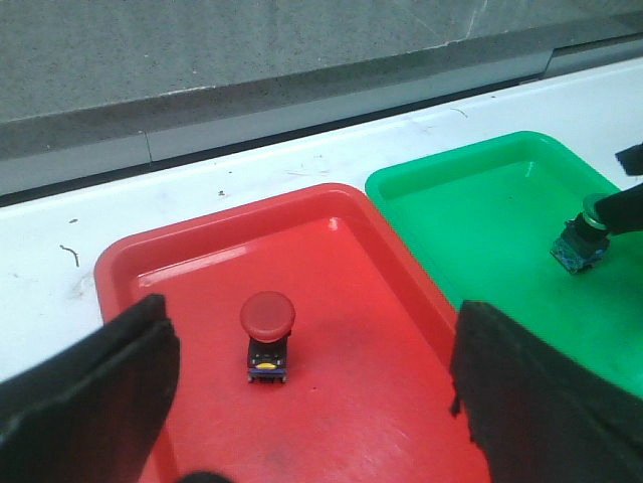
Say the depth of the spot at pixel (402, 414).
14.8 inches.
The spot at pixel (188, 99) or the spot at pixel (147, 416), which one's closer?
The spot at pixel (147, 416).
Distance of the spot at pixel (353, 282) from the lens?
18.1 inches.
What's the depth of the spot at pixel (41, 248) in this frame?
18.4 inches.
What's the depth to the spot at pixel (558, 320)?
17.5 inches.
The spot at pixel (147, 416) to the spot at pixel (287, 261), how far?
14.9 inches.
